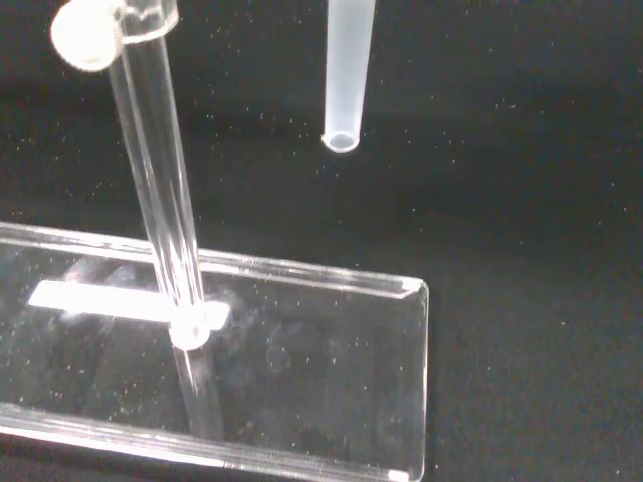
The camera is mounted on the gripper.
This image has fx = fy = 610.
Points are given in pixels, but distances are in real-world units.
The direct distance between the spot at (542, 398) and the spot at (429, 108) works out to 0.208 m.
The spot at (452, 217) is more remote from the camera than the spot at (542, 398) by 0.073 m.
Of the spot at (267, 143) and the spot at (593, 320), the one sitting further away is the spot at (267, 143).
